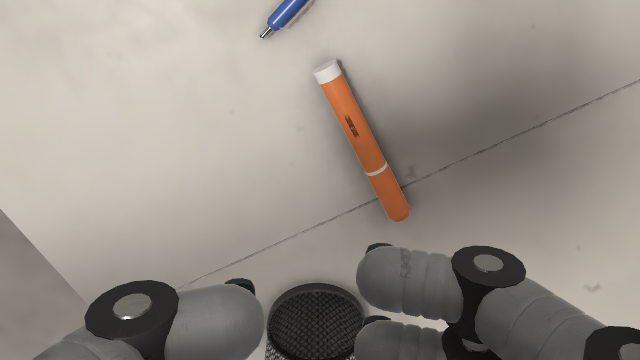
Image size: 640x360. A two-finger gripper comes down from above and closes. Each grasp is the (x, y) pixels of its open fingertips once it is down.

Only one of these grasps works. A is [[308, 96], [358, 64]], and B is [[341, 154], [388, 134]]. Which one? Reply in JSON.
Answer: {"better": "B", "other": "off_balance"}

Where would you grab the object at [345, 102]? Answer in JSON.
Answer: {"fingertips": [[339, 155], [390, 131]]}

